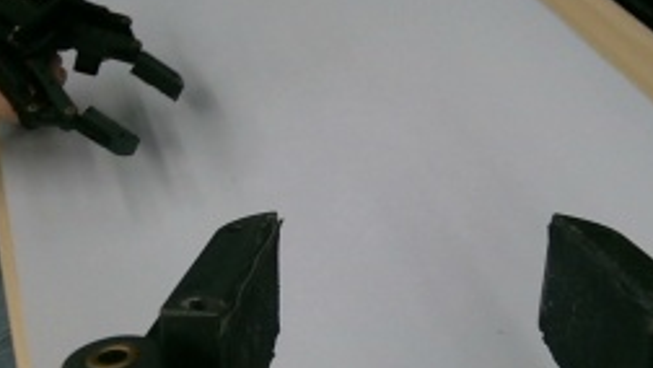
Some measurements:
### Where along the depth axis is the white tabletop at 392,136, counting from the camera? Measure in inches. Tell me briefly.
Seen from the camera, the white tabletop at 392,136 lies at a depth of 17.9 in.

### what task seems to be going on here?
none that's clear, the grippers look idle

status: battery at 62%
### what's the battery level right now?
the battery is at 62%.

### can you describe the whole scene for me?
the camera looks down at a plain white surface with light wooden edges showing at the left and the top right. two dark gripper jaws stick up from the bottom, spread apart with nothing between them. a second black gripper reaches in from the upper left, casting soft shadows.

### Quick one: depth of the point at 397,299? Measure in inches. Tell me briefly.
The distance between the lens and the point at 397,299 is 14.6 in.

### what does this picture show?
a mostly bare white surface with wooden edging, seen between two dark gripper jaws, with another black gripper at the upper left.

